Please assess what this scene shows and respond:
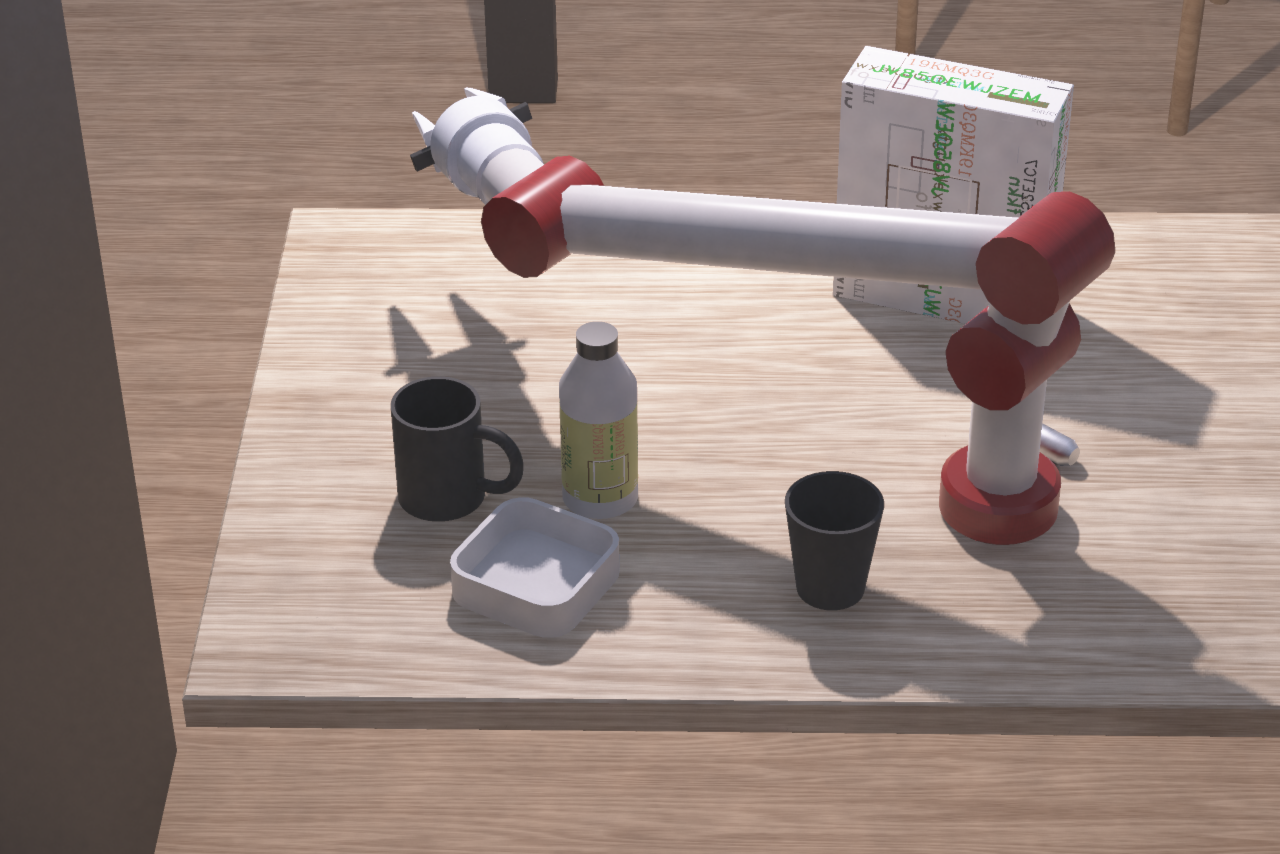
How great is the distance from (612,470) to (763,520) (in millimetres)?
119

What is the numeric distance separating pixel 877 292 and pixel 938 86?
0.193m

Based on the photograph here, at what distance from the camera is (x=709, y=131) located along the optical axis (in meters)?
3.696

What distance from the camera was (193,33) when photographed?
391.9 centimetres

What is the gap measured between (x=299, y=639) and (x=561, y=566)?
7.70 inches

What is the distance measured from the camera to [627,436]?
197.3cm

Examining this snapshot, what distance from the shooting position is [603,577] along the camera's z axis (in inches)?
76.01

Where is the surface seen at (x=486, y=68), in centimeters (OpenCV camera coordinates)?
(-21.6, -50.4, 383.4)

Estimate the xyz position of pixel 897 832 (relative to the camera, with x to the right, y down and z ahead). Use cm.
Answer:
(25.1, 39.6, 266.3)

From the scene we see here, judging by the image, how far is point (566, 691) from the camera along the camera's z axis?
6.108 ft

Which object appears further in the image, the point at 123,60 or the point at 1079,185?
the point at 123,60

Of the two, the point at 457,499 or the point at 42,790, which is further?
the point at 42,790

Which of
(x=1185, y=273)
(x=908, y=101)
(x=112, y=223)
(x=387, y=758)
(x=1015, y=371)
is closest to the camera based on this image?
(x=1015, y=371)

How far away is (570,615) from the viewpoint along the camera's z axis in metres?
1.902

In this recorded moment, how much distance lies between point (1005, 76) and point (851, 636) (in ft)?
1.594

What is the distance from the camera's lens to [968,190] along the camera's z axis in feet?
6.966

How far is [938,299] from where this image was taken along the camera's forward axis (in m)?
2.194
